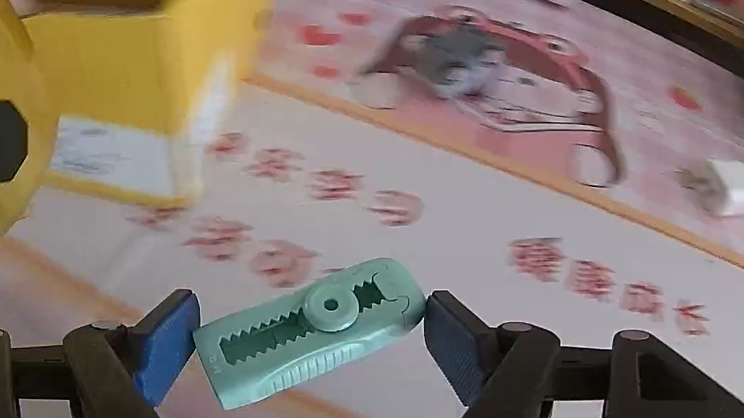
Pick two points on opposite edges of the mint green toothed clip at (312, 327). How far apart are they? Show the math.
Actual span ≈ 2.2 cm
Edges: (297, 290), (330, 371)
Span in pixels = sqrt((330 - 297)^2 + (371 - 290)^2) = 87 px
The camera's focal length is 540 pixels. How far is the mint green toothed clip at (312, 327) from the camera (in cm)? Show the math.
Distance = focal length * actual span / span in pixels = 540 * 2.2 / 87 = 13.7 cm
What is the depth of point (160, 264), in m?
0.269
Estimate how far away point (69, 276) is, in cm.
25.7
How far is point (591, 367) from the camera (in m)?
0.080
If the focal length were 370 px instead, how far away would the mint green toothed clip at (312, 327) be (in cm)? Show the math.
Distance = focal length * actual span / span in pixels = 370 * 2.2 / 87 = 9.4 cm
